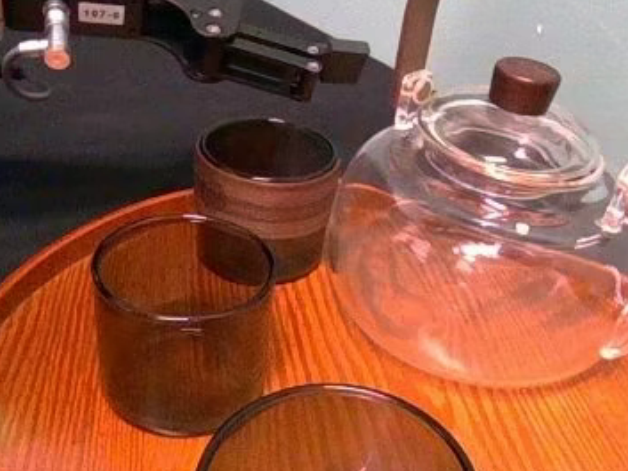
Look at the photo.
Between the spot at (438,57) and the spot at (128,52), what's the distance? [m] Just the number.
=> 0.264
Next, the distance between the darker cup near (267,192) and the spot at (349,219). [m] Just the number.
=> 0.039
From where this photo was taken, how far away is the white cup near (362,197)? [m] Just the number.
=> not in view
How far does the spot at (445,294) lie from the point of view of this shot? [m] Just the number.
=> 0.276
